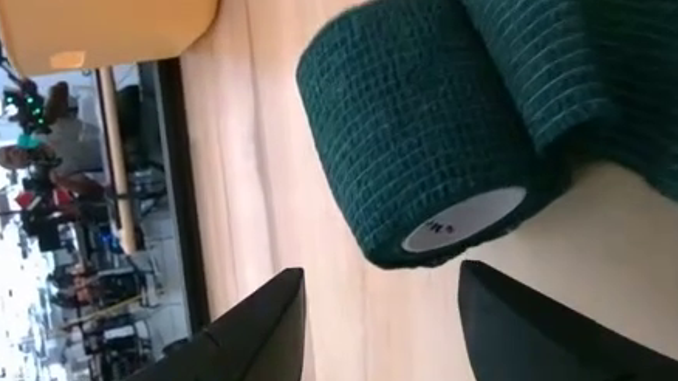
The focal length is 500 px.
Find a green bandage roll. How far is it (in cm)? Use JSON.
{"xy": [431, 129], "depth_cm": 9.9}
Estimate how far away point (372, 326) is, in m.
0.196
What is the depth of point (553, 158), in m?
0.104
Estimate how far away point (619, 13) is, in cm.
9.5
